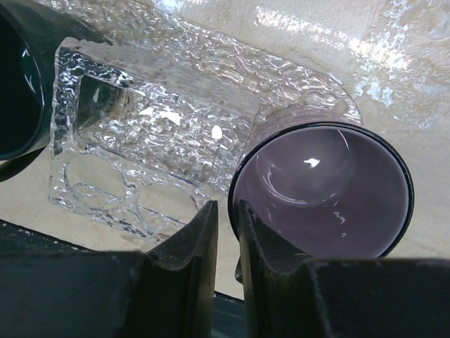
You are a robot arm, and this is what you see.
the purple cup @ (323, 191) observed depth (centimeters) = 19.0
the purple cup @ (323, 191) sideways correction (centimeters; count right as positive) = +6.5
